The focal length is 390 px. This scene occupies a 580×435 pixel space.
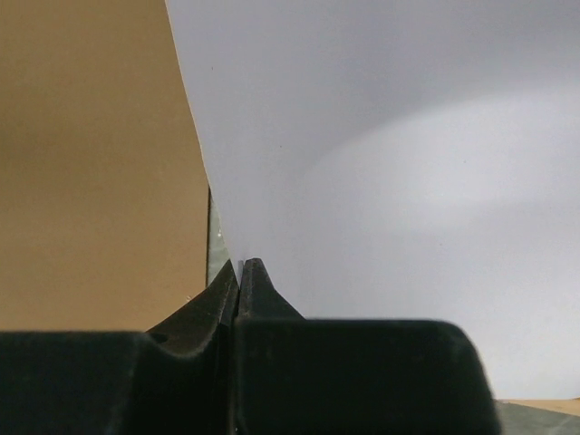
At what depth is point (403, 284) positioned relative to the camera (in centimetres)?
26.6

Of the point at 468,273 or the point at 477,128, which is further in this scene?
the point at 468,273

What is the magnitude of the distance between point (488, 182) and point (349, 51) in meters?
0.111

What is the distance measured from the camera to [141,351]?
0.033 m

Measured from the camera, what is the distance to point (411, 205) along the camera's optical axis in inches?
9.56

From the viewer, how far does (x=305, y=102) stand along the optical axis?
0.222 meters

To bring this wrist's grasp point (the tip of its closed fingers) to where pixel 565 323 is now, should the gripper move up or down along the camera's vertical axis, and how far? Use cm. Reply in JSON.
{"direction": "down", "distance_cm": 5.3}

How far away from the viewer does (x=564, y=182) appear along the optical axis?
0.767 feet

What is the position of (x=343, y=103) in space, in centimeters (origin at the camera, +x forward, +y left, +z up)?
(22.0, -2.9, 6.3)

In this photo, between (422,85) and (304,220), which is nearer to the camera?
(422,85)

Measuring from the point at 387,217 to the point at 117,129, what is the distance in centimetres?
18.1

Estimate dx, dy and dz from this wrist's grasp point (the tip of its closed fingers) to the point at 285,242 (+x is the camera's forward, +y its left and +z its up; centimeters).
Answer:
(10.8, -1.4, 0.2)

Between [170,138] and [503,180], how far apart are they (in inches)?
7.92

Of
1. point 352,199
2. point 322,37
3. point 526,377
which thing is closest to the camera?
point 322,37

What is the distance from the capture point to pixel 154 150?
25.1 cm

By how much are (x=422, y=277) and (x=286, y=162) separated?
0.386 feet

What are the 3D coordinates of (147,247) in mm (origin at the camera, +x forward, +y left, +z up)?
(285, 106, -23)

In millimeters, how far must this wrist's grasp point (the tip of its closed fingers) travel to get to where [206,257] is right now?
143

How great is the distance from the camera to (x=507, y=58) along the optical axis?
0.208 metres

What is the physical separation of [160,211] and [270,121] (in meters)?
0.104

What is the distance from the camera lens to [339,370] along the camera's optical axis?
32 mm

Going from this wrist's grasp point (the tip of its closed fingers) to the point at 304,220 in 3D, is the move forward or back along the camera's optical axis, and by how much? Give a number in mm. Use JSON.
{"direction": "forward", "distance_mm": 102}

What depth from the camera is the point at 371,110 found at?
0.725 ft

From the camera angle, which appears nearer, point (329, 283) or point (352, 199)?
point (352, 199)

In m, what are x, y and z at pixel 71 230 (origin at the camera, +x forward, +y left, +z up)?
(0.285, 0.165, -0.010)

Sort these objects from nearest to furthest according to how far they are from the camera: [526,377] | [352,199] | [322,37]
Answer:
1. [322,37]
2. [352,199]
3. [526,377]

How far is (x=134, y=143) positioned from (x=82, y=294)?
0.147 m
